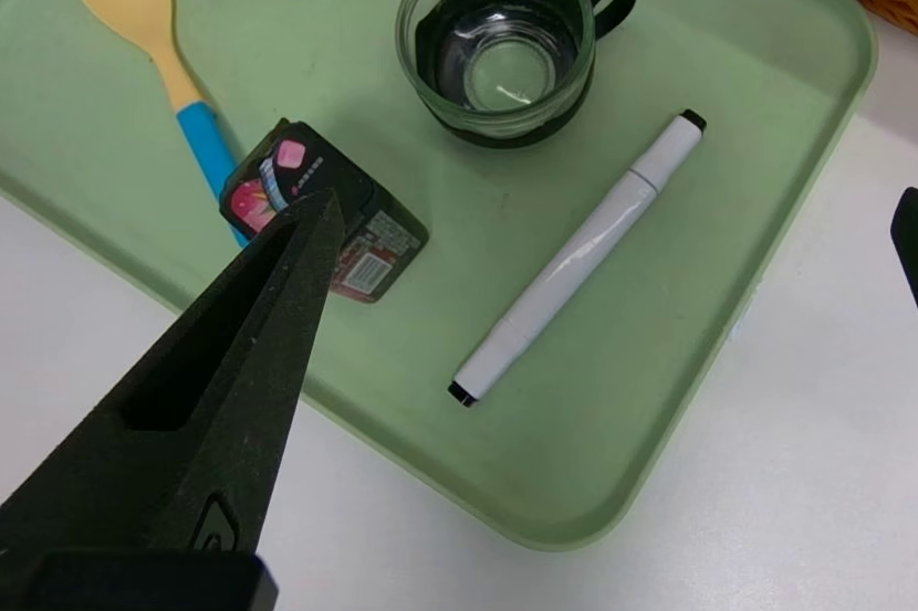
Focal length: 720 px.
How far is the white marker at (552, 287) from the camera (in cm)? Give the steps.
Real span: about 15.3 cm
Edges: (457, 399), (699, 116)
Apparent span = sqrt((699 - 457)^2 + (399 - 116)^2) = 372 px
Depth = focal length * real span / apparent span = 720 * 15.3 / 372 = 29.6 cm
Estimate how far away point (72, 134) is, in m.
0.33
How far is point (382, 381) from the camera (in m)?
0.30
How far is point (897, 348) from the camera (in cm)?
29.3
